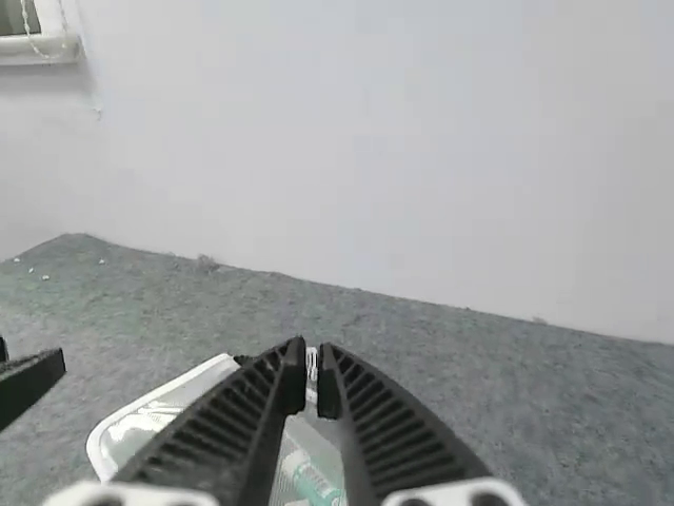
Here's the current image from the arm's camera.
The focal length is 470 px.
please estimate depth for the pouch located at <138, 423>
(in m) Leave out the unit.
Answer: 0.358
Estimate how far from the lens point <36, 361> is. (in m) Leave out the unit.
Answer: 0.205
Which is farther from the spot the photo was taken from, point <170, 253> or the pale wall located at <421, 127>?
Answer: point <170, 253>
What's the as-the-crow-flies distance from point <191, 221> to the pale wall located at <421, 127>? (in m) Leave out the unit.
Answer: 0.325
